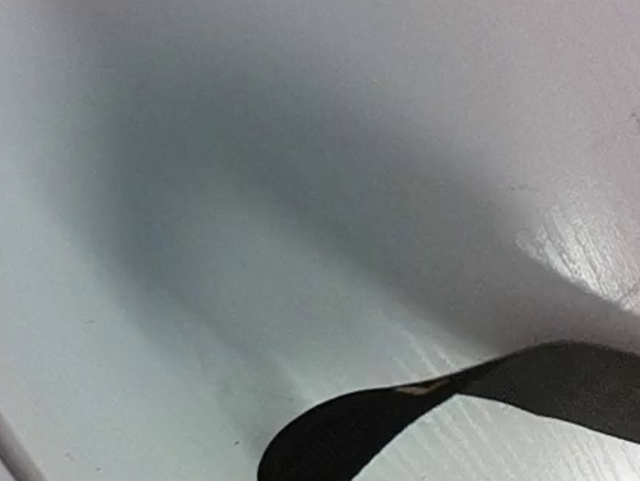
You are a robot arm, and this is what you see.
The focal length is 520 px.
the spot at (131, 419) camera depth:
144 mm
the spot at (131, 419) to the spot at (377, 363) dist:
80 mm
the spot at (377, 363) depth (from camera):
114 mm
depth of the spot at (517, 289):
99 mm
